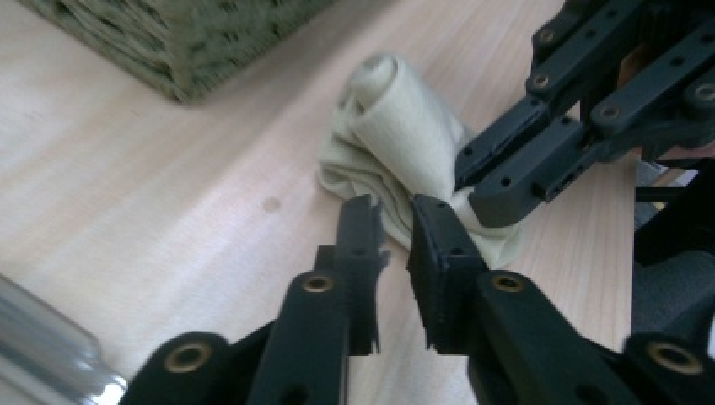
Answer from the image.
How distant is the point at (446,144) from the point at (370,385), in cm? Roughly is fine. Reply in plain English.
The distance from the point at (370,385) to the point at (446,144) is 8 cm.

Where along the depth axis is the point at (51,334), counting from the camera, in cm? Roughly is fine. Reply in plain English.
From where the picture was taken, the point at (51,334) is about 9 cm away.

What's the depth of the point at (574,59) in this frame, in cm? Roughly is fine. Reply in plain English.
The camera is separated from the point at (574,59) by 12 cm.

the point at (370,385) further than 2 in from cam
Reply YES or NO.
YES.

